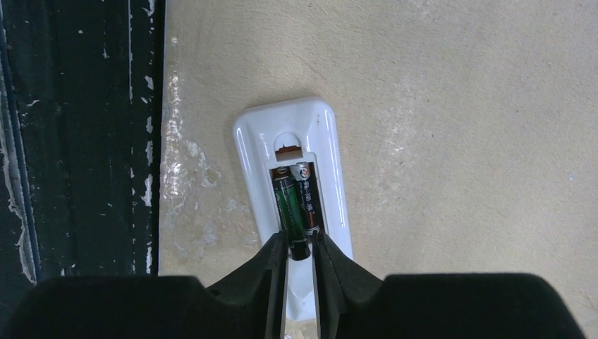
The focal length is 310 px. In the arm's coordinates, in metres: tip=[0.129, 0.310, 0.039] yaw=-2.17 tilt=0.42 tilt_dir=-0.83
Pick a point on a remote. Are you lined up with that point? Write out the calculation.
Remote: pixel (325, 149)
Going straight down, the gripper lands at: (299, 219)
Error right in the image ≈ 0.013 m
Error up in the image ≈ 0.036 m
Image right, in the arm's axes = (cos(yaw), sin(yaw)) = (cos(-2.17), sin(-2.17)) = (-0.564, -0.826)
Image up, in the arm's axes = (-sin(yaw), cos(yaw)) = (0.826, -0.564)
Move = error right × image right + error up × image up = 0.013 × (-0.564, -0.826) + 0.036 × (0.826, -0.564) = (0.022, -0.031) m
New position = tip + move = (0.129, 0.310) + (0.022, -0.031) = (0.151, 0.279) m
Distance to move = √(0.022² + (-0.031)²) = 0.038 m
Lined up (within 0.02 m)? 0.038 ≥ 0.02, so no
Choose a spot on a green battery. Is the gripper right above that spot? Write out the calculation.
Green battery: pixel (285, 200)
Going straight down, the gripper lands at: (299, 219)
Error right in the image ≈ -0.007 m
Error up in the image ≈ 0.011 m
Image right, in the arm's axes = (cos(yaw), sin(yaw)) = (cos(-2.17), sin(-2.17)) = (-0.564, -0.826)
Image up, in the arm's axes = (-sin(yaw), cos(yaw)) = (0.826, -0.564)
Move = error right × image right + error up × image up = -0.007 × (-0.564, -0.826) + 0.011 × (0.826, -0.564) = (0.013, 0.000) m
New position = tip + move = (0.129, 0.310) + (0.013, 0.000) = (0.142, 0.310) m
Distance to move = √(0.013² + 0.000²) = 0.013 m
Lined up (within 0.02 m)? 0.013 < 0.02, so yes
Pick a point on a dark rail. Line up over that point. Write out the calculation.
Dark rail: pixel (78, 141)
Going straight down, the gripper lands at: (299, 219)
Error right in the image ≈ -0.108 m
Error up in the image ≈ 0.038 m
Image right, in the arm's axes = (cos(yaw), sin(yaw)) = (cos(-2.17), sin(-2.17)) = (-0.564, -0.826)
Image up, in the arm's axes = (-sin(yaw), cos(yaw)) = (0.826, -0.564)
Move = error right × image right + error up × image up = -0.108 × (-0.564, -0.826) + 0.038 × (0.826, -0.564) = (0.092, 0.068) m
New position = tip + move = (0.129, 0.310) + (0.092, 0.068) = (0.221, 0.378) m
Distance to move = √(0.092² + 0.068²) = 0.114 m
Lined up before the move (within 0.02 m)? 0.114 ≥ 0.02, so no
